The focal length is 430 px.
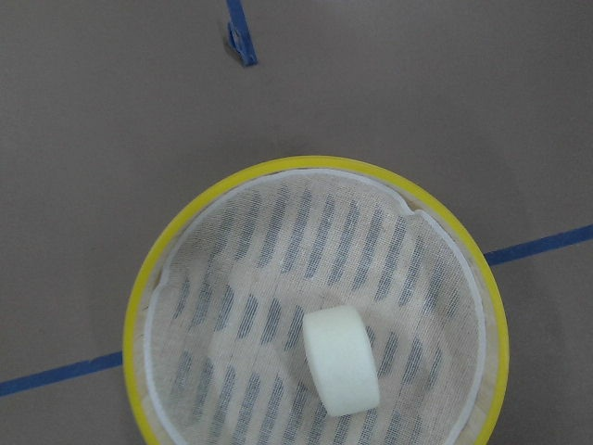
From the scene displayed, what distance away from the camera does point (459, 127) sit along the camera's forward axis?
30.8 centimetres

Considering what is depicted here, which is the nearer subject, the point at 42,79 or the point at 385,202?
the point at 385,202

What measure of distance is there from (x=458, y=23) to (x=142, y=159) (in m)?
0.25

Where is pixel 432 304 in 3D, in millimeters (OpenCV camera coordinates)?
(87, 51, 275)

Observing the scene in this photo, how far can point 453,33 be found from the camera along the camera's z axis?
1.009 ft

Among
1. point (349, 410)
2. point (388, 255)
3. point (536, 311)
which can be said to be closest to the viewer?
point (349, 410)

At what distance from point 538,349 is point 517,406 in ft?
0.14

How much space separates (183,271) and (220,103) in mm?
123

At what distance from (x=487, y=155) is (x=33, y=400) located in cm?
37.2

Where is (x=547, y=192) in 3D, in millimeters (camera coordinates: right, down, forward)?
(179, -23, 306)

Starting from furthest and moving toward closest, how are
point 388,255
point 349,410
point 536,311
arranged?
point 536,311
point 388,255
point 349,410

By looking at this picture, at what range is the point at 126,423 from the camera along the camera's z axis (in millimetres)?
308

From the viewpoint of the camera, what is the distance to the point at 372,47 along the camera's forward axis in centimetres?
30.9

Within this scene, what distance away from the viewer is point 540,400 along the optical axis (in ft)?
1.00

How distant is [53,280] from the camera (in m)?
0.31

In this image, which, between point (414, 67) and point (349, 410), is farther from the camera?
point (414, 67)

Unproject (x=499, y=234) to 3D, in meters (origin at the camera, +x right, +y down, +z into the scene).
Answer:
(0.145, 0.007, 0.306)

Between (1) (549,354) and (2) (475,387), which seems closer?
(2) (475,387)

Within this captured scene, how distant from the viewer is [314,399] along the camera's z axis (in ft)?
0.91

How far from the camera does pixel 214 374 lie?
27.9 cm

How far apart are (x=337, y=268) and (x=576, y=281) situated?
6.84 inches

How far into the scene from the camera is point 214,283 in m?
0.28

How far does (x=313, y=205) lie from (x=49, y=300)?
0.667ft
